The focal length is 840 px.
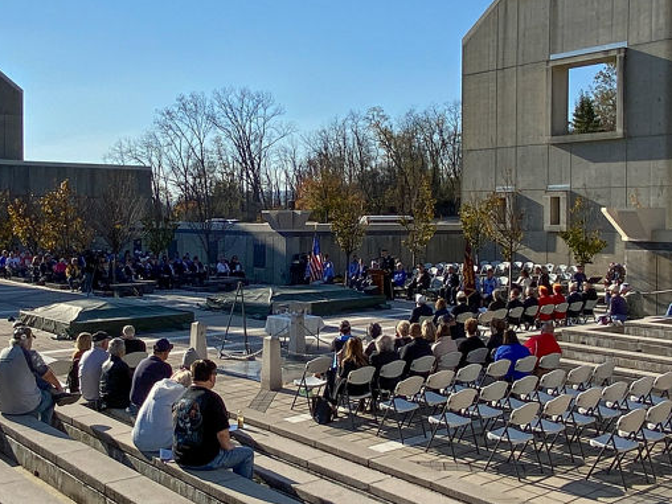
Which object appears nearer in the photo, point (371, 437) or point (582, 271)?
point (371, 437)

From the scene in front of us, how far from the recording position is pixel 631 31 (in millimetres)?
28204

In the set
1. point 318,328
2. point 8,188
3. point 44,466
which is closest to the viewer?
point 44,466

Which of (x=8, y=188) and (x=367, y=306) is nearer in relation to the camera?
(x=367, y=306)

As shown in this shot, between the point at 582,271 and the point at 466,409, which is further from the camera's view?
the point at 582,271

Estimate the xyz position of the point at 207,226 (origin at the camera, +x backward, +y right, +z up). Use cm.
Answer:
(-3380, -524, 105)

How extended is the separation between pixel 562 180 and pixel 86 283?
17.0 m

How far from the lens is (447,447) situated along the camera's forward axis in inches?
377

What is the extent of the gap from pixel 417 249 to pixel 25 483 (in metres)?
23.5

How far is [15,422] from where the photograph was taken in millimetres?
7594

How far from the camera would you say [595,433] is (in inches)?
395

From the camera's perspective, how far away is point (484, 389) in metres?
9.03

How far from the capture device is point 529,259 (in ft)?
100.0

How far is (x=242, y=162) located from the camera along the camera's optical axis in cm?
5619

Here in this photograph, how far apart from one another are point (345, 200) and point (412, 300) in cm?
425

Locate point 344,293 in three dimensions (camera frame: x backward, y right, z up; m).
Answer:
(-23.13, 0.23, -1.11)

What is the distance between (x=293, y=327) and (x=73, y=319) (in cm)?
564

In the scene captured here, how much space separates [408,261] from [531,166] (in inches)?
229

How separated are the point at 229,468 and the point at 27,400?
2.43 metres

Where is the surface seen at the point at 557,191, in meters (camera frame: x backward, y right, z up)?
(-30.17, 7.96, 2.22)

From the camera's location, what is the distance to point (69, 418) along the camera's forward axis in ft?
26.2

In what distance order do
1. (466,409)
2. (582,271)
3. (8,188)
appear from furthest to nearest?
(8,188) → (582,271) → (466,409)

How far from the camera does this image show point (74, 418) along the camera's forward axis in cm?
794
